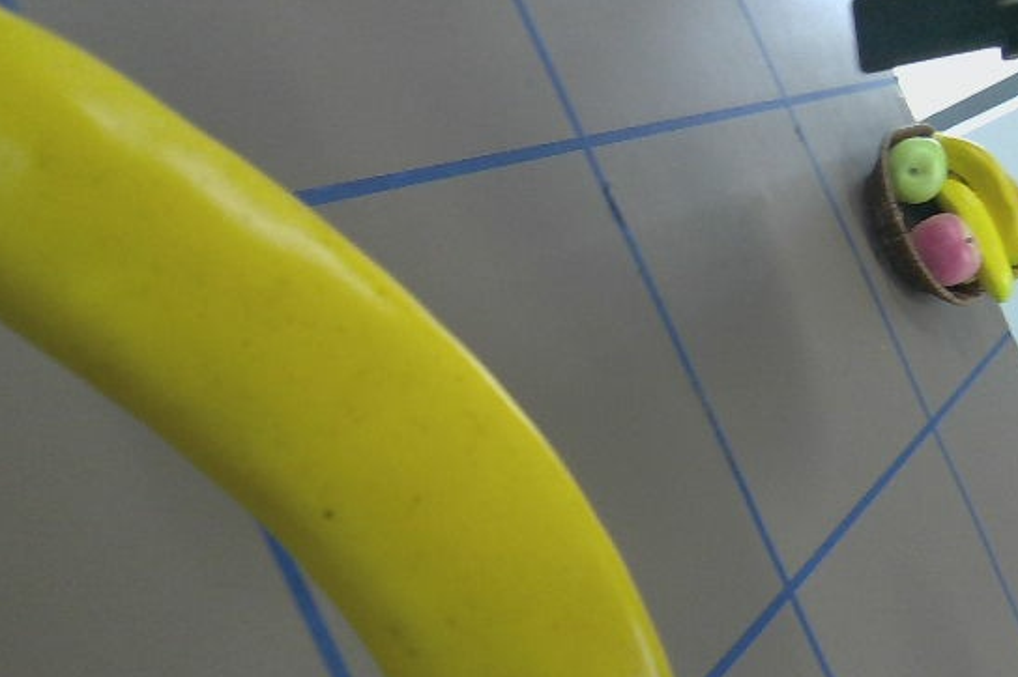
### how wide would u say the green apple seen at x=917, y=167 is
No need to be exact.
66 mm.

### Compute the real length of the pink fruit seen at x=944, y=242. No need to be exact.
86 mm.

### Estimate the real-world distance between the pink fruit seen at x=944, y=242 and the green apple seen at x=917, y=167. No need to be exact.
97 mm.

